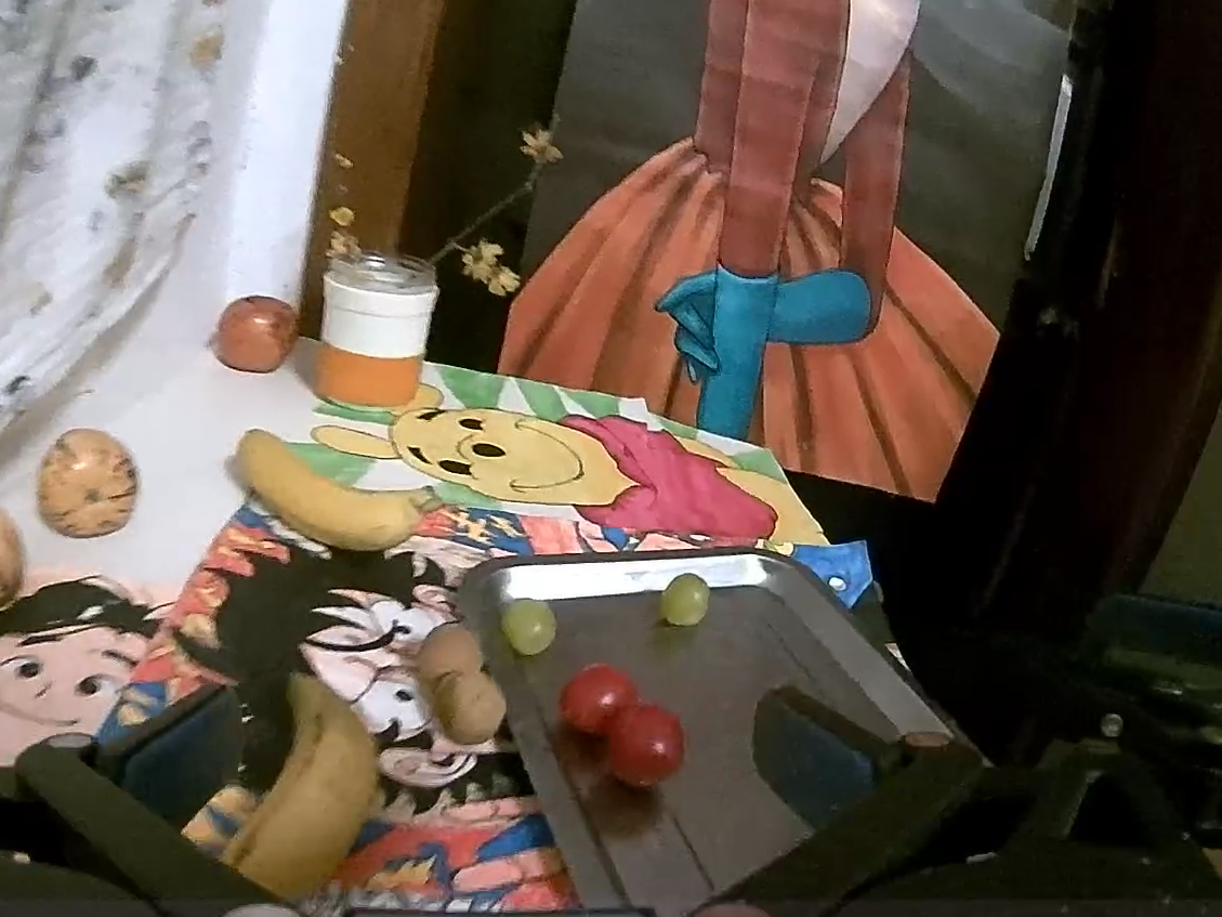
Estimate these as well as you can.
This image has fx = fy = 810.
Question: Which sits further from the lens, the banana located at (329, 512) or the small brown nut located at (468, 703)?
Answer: banana

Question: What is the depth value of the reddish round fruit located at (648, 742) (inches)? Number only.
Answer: 11

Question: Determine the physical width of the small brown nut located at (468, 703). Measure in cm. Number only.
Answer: 3

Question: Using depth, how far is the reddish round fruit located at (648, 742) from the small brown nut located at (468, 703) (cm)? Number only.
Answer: 7

